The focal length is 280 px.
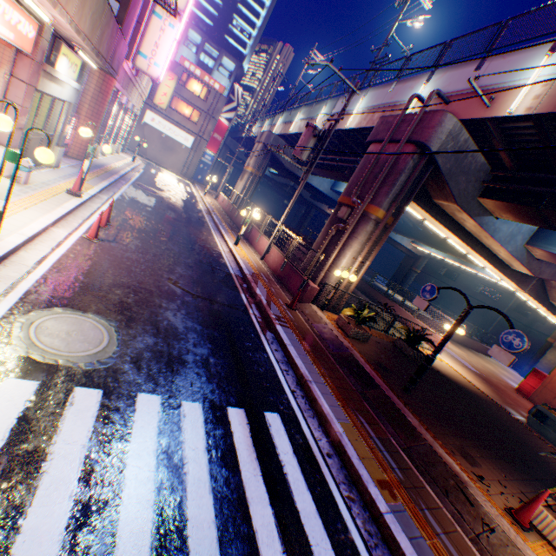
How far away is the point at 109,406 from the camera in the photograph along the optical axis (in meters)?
3.70

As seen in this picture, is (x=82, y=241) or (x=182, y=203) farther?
(x=182, y=203)

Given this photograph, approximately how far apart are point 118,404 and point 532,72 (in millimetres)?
14380

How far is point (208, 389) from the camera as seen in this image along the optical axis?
4.91 meters

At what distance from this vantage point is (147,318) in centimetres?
585

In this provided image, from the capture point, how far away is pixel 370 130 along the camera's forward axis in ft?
52.8

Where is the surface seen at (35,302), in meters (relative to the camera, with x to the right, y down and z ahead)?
(-4.06, 0.41, 4.65)

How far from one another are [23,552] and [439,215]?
16801 mm

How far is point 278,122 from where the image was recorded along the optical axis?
98.7 feet

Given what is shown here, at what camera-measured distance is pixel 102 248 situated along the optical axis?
759 centimetres

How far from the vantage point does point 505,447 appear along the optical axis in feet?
28.3

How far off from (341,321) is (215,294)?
514 cm

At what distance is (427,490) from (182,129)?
4261 centimetres

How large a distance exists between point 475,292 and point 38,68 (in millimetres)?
56324

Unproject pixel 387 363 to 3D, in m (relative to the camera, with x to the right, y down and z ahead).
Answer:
(3.96, 3.11, 10.11)

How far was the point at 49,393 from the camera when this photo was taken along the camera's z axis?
3445 mm

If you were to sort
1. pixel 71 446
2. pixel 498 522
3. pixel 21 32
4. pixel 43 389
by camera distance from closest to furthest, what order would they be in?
pixel 71 446, pixel 43 389, pixel 498 522, pixel 21 32

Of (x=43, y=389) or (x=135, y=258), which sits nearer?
(x=43, y=389)

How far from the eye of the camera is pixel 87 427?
10.9ft

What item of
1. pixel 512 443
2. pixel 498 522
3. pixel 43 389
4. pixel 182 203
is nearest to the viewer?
pixel 43 389

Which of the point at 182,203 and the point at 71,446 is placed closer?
the point at 71,446

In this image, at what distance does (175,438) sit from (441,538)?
4390 millimetres

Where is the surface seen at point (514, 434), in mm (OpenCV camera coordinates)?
(8802, 5830, 10336)
